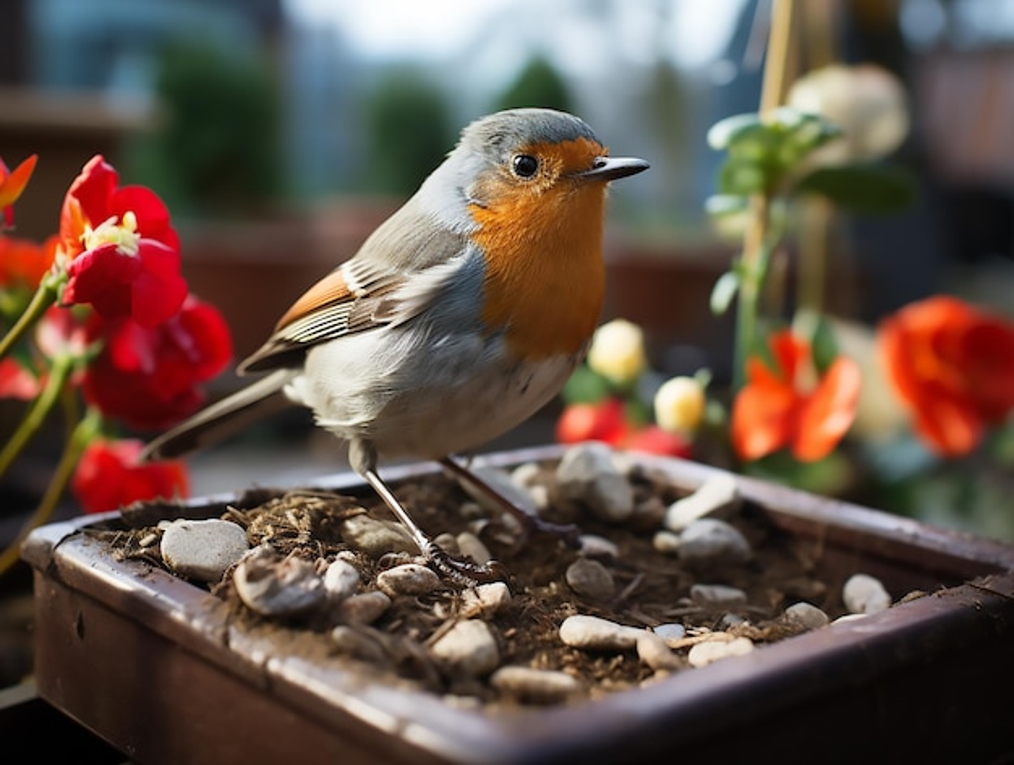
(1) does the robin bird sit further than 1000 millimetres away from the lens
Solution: No.
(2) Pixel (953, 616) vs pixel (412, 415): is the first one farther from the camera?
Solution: No.
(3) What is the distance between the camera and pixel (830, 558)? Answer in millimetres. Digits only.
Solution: 522
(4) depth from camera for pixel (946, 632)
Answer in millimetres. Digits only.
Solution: 416
